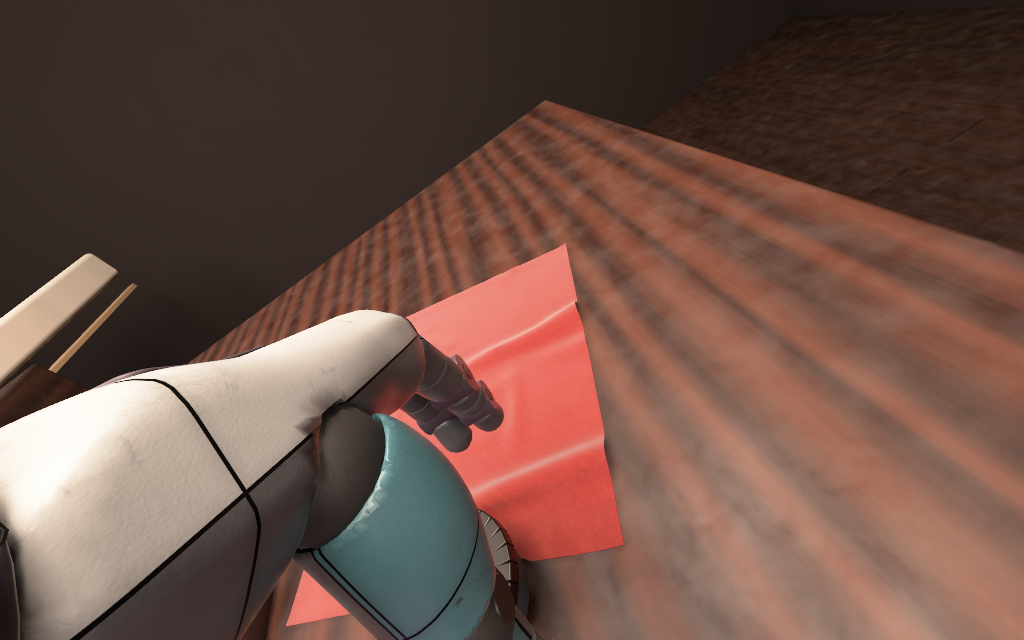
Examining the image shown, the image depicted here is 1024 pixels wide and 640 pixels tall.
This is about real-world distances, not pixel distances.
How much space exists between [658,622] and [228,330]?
2584mm

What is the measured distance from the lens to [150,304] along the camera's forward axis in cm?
207.7

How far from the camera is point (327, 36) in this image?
1.719 meters

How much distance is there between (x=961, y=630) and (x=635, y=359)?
0.791 feet

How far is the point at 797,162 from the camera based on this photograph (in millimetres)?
1509

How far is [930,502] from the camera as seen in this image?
22.7cm

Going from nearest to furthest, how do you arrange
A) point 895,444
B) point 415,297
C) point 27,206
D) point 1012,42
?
point 895,444
point 415,297
point 1012,42
point 27,206

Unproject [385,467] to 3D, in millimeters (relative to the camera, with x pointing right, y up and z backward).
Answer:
(-27, -32, -90)

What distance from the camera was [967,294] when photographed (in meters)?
0.283

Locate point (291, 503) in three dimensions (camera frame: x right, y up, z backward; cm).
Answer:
(-3.9, -3.2, -7.3)

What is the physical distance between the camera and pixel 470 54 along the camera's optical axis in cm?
189.5

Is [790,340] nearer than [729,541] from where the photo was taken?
No

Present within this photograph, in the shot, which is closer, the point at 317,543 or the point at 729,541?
the point at 317,543

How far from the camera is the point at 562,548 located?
309mm

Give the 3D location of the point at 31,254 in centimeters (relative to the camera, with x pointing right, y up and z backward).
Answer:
(-210.7, 28.7, -182.9)

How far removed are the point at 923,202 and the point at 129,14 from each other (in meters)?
2.688

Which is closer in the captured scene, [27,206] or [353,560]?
[353,560]

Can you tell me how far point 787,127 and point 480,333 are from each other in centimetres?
178.4

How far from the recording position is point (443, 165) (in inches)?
83.43

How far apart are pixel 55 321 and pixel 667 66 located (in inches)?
106.63

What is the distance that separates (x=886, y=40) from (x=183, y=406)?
2549mm

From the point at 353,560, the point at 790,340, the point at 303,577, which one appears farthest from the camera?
the point at 303,577

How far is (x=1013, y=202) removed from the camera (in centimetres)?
103.6
